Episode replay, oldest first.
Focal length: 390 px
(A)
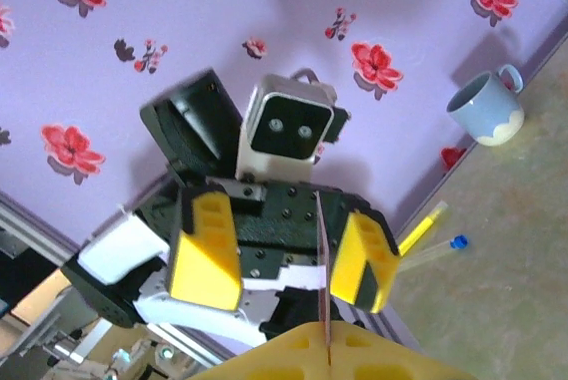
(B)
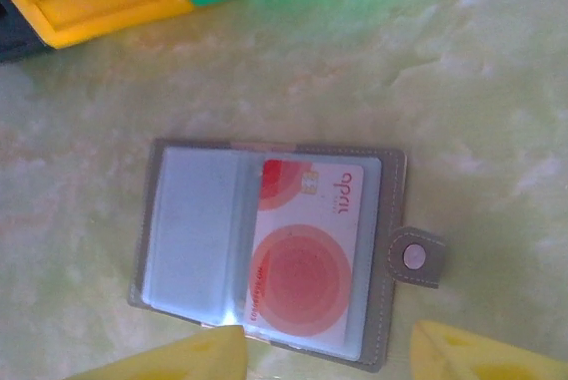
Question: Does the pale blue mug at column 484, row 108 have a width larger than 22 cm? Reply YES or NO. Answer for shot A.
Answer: NO.

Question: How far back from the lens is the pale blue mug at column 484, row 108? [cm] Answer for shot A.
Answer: The pale blue mug at column 484, row 108 sits about 59.3 cm away.

